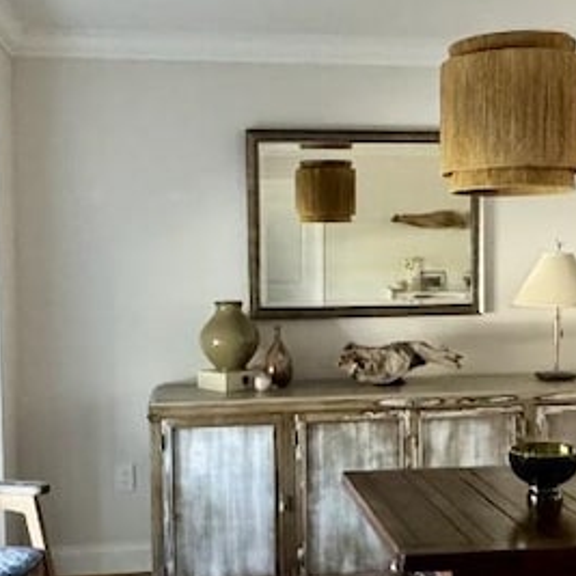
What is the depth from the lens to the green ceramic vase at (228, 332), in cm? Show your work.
Edges: (228, 300), (228, 372)
True size parallel to the image plane ≈ 30.7 cm
Apparent size = 372 - 300 = 72 px
Focal length ≈ 1080 px
Distance from the camera = focal length · true size / apparent size = 1080 · 30.7 / 72 = 460.5 cm
